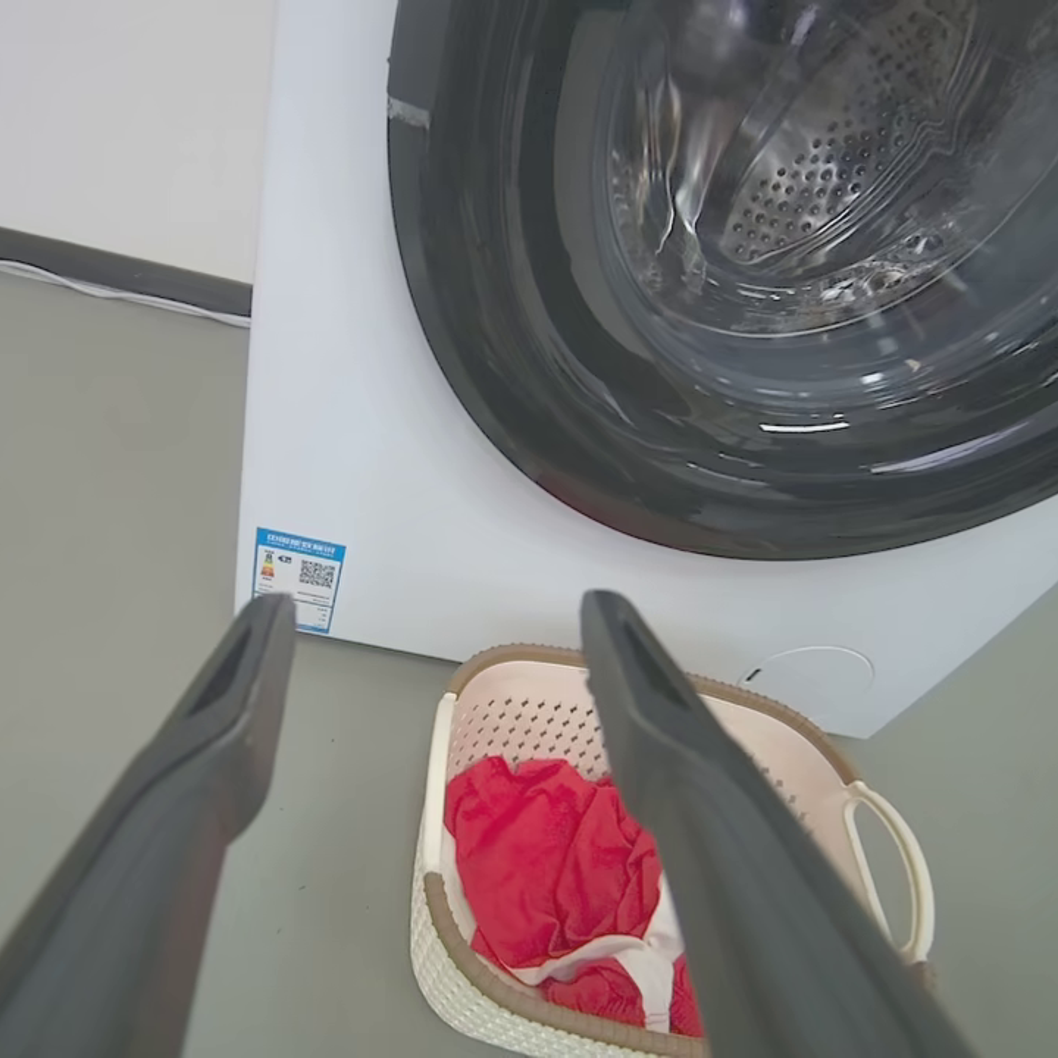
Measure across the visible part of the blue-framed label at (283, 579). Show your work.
Physical size ≈ 6.6 cm
Edge pixels: (253, 573), (338, 590)
Apparent size = √((338 - 253)² + (590 - 573)²) = 87 px
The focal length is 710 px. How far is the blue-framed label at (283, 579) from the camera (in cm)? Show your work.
Depth = focal length × physical size / apparent size = 710 × 6.6 / 87 = 53.9 cm
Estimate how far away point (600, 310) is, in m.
0.393
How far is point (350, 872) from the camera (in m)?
0.474
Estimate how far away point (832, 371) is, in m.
0.428
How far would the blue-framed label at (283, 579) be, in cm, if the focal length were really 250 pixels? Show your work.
Depth = focal length × physical size / apparent size = 250 × 6.6 / 87 = 19.0 cm
